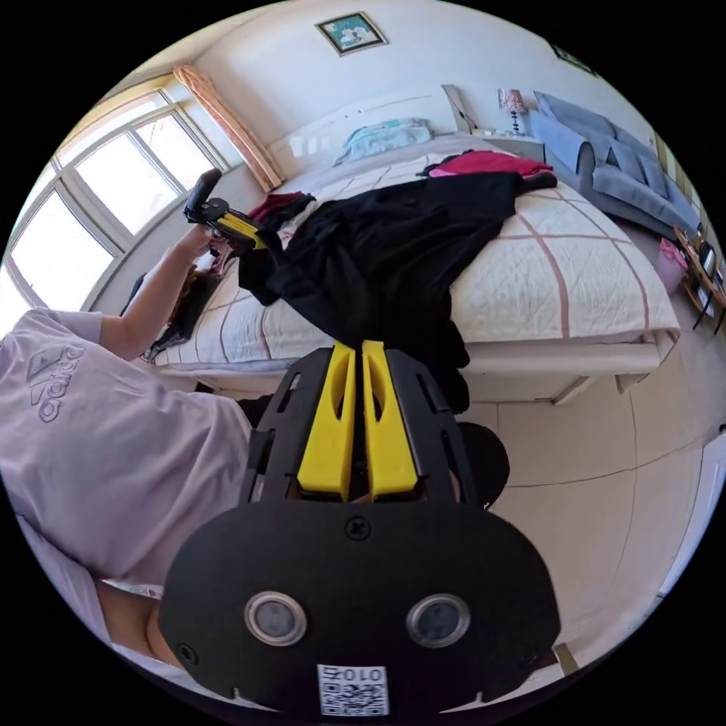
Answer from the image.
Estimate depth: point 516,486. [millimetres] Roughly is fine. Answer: 593
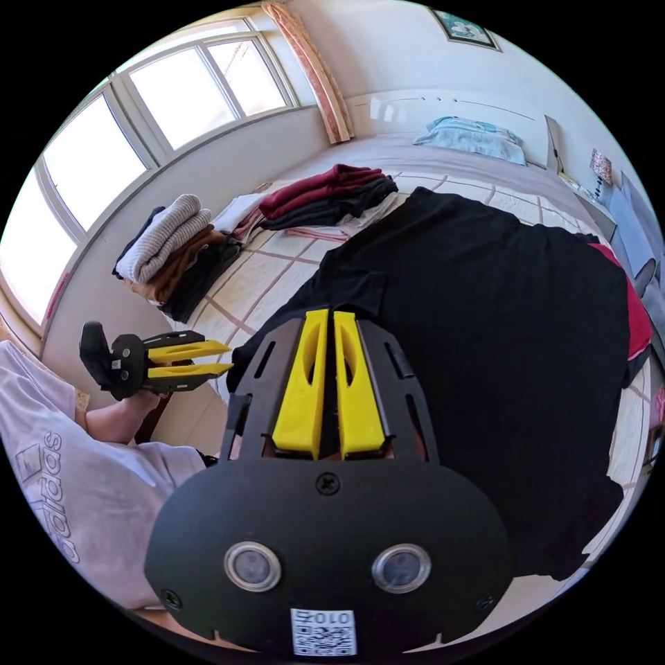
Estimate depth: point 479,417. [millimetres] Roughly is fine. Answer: 192
